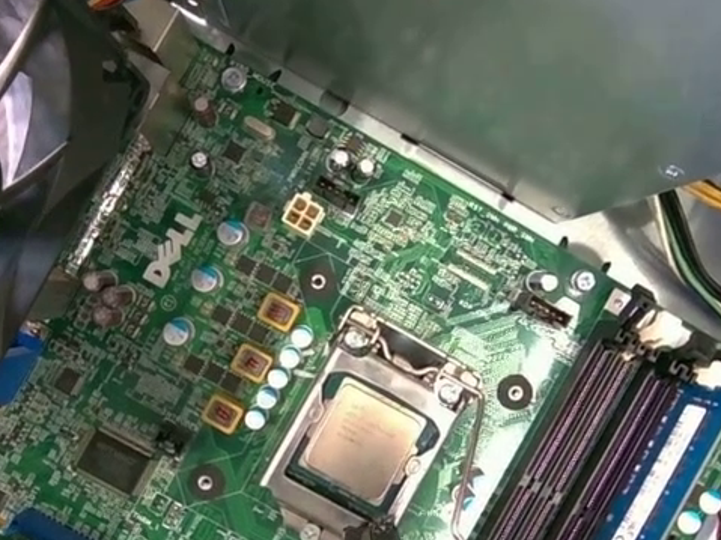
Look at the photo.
So how far away from us is the cpu near (358, 438) in this picture?
Answer: roughly 0.187 m
What's the depth to the green motherboard near (164, 336)?
Answer: roughly 0.183 m
How far away does the metal-framed socket near (331, 388) sit from the point where this was shot?
Answer: roughly 0.189 m
Is point (100, 285) less than 0.41 m away from where the picture was taken? (Y/N)
Answer: Y
Need depth of point (644, 5) from the camera.
Answer: roughly 0.095 m
How far does the camera sit from point (185, 27)?
Answer: roughly 0.182 m
What is the true 3D distance from the metal-framed socket near (331, 388) to the green motherboard near (164, 336)?
Answer: roughly 0.055 m
Please compare point (440, 506) and point (38, 106) and say which is nearer to the camera.
Answer: point (38, 106)
